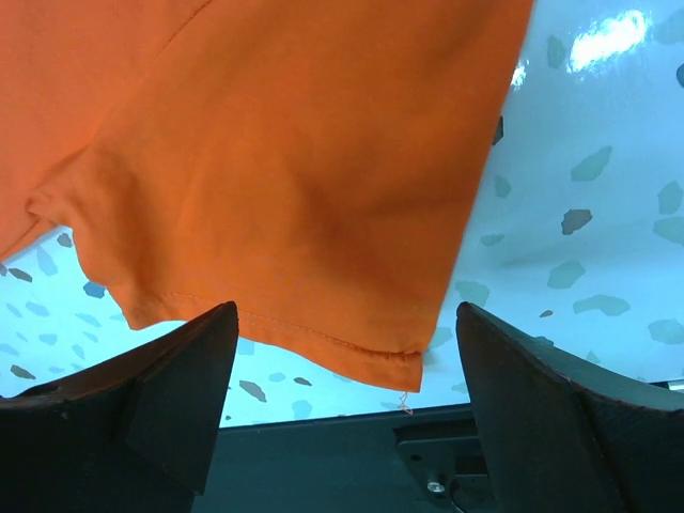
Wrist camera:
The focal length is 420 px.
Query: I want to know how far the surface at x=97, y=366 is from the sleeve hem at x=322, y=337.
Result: Roughly 11.6 cm.
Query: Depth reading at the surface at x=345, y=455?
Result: Roughly 26.1 cm.
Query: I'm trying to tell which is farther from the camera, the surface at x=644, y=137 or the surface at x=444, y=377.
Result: The surface at x=444, y=377.
